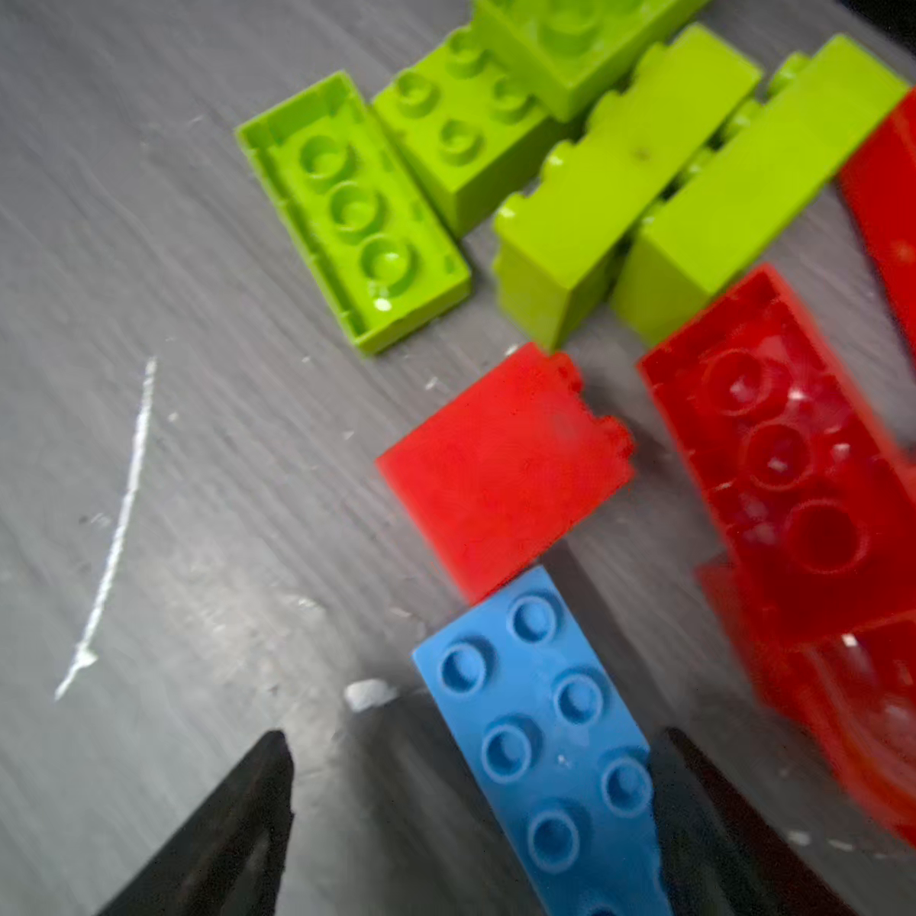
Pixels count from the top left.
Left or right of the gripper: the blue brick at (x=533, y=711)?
right
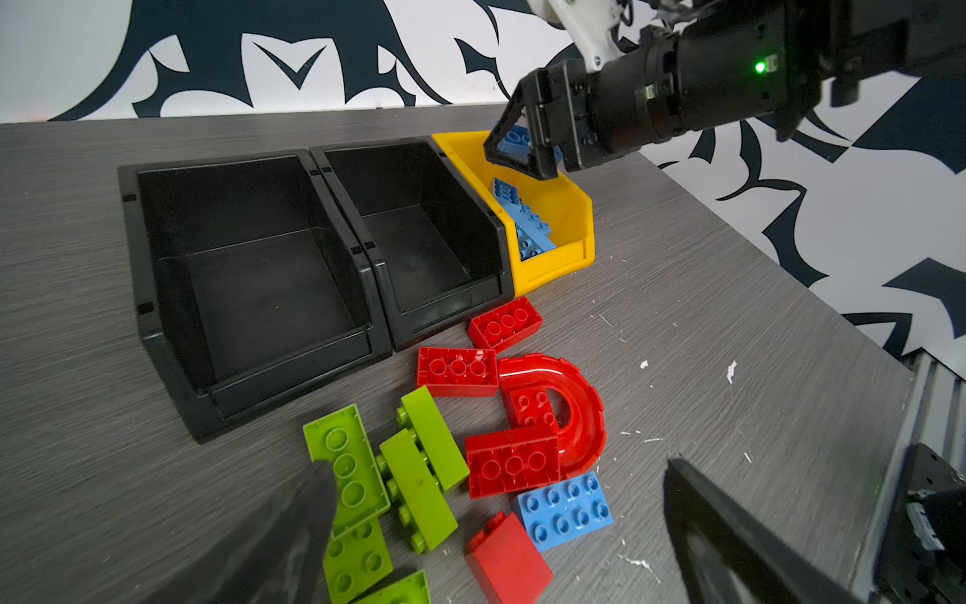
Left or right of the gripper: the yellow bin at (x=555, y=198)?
right
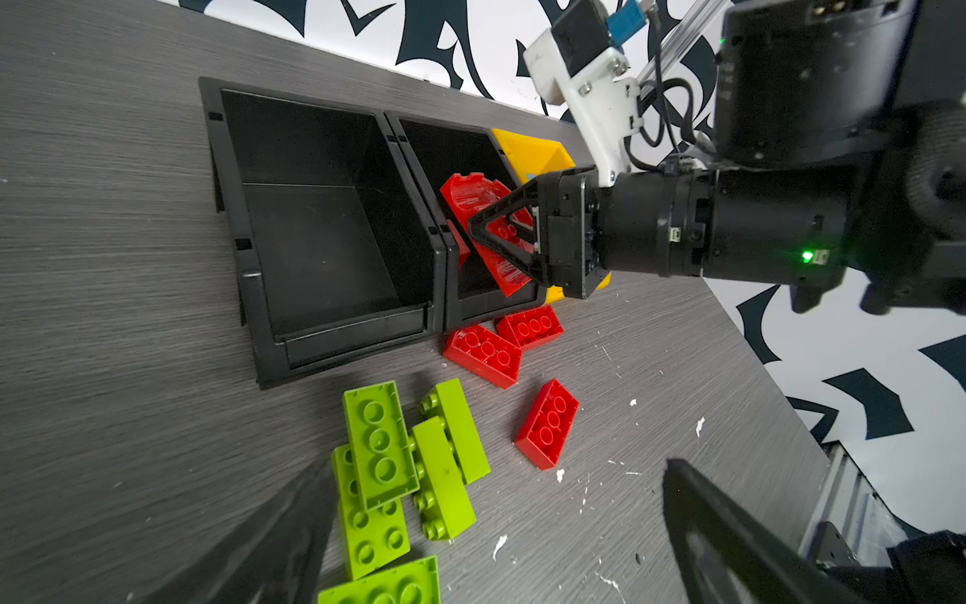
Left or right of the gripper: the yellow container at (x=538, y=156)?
right
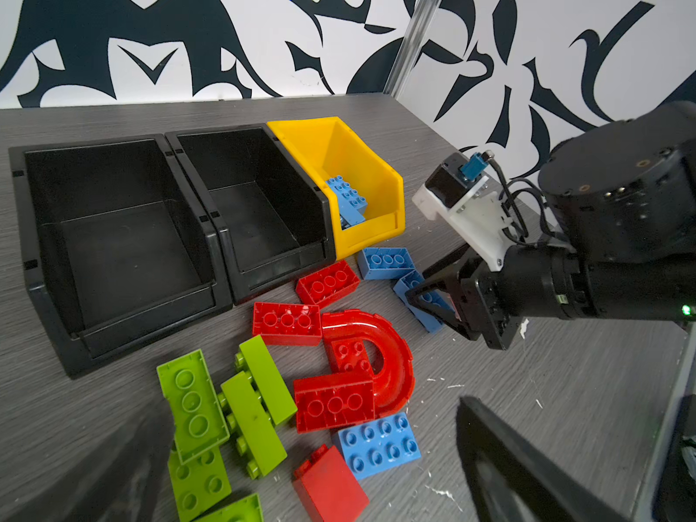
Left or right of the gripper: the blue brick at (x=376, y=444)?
right
